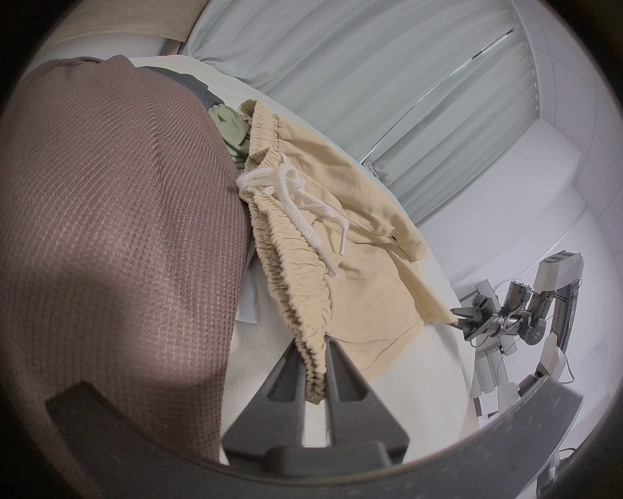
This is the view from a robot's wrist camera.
### Seen from the camera, which is farther off, the spot at (390,231) or the spot at (172,185)?
spot at (390,231)

### Give the depth of the spot at (406,320) relative to the camera. (in m) Just the number.
0.210

### Give an estimate of the distance between the spot at (209,222) and the spot at (406,320). (in m) Just the number.
0.256

### How much distance separates the camera from the spot at (254,194) in m? Just the number.
0.107

### Camera distance of the spot at (237,355) in m? Just the number.
0.081

### what's the real distance the spot at (390,231) to the spot at (429,323)
(in m) Just the number.
0.225

### The spot at (209,222) — depth in m? Just the number.
0.082

